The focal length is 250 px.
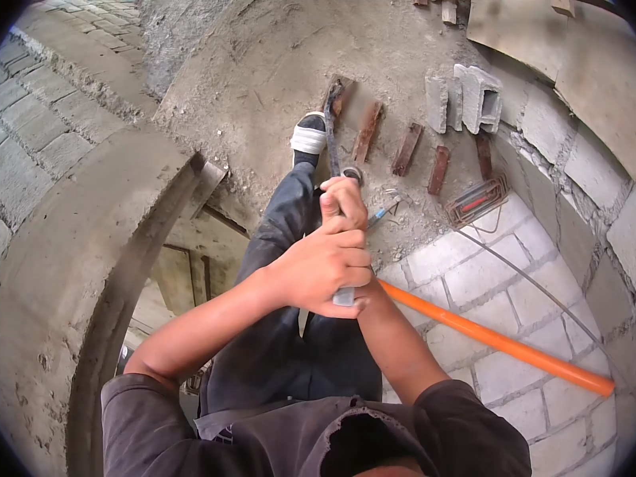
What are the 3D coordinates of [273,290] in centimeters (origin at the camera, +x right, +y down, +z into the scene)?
(-5.3, 6.1, 28.3)

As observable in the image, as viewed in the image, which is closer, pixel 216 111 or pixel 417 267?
pixel 216 111

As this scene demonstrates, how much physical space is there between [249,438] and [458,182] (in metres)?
1.142

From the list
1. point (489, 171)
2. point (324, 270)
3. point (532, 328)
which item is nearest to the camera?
point (324, 270)

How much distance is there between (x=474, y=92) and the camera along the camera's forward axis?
0.518 meters

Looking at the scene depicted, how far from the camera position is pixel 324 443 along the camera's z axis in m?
0.129

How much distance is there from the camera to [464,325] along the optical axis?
2.751 ft

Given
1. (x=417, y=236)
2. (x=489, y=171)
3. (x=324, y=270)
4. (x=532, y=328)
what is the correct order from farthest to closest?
(x=417, y=236) > (x=489, y=171) > (x=532, y=328) > (x=324, y=270)

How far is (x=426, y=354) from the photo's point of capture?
0.336 meters

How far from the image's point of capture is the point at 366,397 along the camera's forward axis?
1.415ft

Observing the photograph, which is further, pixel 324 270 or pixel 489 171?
pixel 489 171

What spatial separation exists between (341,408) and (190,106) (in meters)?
0.954

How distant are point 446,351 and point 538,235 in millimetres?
651

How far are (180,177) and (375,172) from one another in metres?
0.737

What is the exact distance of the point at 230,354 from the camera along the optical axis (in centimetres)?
39.2

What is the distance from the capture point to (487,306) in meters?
0.802

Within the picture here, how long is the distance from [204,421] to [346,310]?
34.5 centimetres

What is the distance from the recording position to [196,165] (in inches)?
33.62

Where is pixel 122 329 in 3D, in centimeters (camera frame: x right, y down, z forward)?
(-48.9, 22.5, 43.1)

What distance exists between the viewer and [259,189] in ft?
3.195

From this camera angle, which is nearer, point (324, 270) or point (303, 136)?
point (324, 270)

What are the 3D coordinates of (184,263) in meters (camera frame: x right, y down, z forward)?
(-0.769, 0.144, 1.258)

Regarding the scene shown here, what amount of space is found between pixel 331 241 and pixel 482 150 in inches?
34.80
